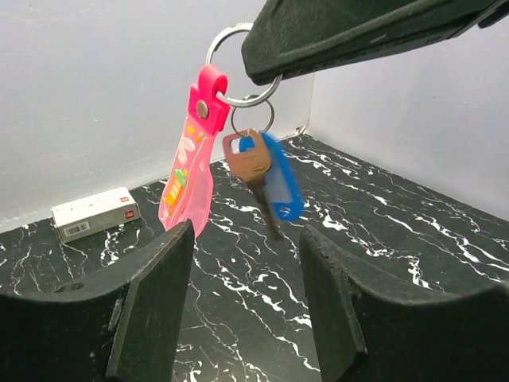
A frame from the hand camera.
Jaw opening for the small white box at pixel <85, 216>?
5.8 centimetres
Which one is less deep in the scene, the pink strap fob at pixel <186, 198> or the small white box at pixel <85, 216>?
the pink strap fob
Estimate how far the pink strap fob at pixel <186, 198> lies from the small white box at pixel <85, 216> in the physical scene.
35.2 centimetres
